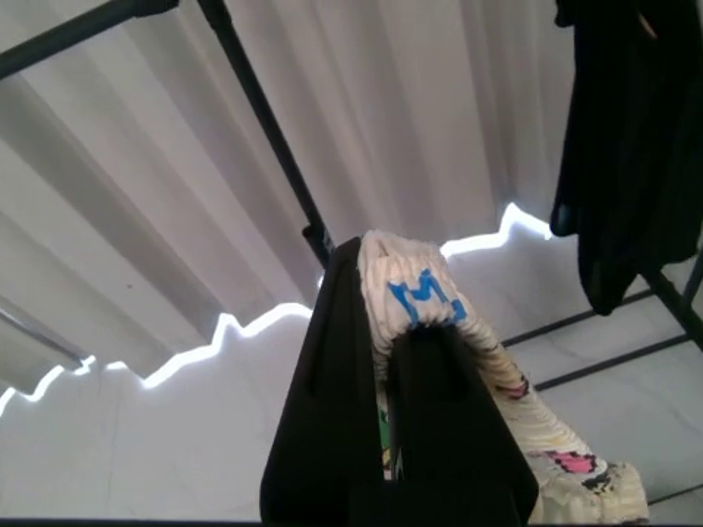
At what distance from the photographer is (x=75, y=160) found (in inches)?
42.11

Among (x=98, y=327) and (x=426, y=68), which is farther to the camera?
(x=98, y=327)

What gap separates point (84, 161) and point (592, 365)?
1.335m

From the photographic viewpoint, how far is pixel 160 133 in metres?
1.078

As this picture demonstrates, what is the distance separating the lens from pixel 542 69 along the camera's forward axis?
1.102 m

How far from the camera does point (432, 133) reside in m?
1.180

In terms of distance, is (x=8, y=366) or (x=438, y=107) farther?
(x=8, y=366)

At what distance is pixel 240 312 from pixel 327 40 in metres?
0.920

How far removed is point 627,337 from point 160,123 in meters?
1.255

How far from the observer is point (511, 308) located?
1368 millimetres

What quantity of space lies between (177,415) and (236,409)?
0.637 ft

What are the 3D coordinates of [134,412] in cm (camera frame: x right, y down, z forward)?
(-69.2, 47.1, 146.2)

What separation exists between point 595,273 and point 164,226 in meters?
1.029

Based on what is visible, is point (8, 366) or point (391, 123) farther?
point (8, 366)

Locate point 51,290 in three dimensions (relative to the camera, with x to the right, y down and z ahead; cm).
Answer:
(-86.2, 7.8, 130.9)

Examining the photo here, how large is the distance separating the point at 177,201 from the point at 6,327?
77.5cm

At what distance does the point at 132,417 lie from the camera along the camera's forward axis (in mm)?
1453

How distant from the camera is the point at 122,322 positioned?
147.9 centimetres

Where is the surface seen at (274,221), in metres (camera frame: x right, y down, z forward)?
(-0.227, -0.121, 1.365)

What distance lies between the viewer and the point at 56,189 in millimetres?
1105

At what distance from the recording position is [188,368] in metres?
1.508
